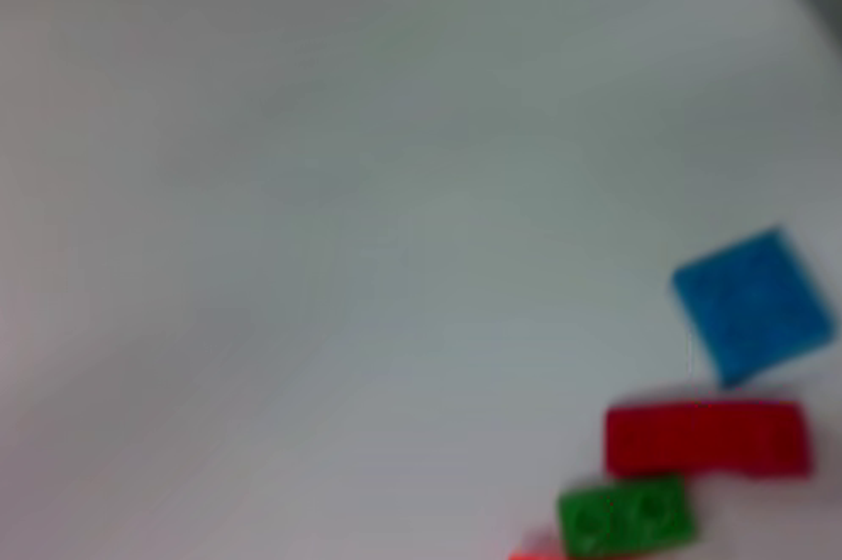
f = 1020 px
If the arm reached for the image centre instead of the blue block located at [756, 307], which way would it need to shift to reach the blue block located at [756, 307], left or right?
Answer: right
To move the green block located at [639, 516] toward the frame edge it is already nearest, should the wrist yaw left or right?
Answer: left
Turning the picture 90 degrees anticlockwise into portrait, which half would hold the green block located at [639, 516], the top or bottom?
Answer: top
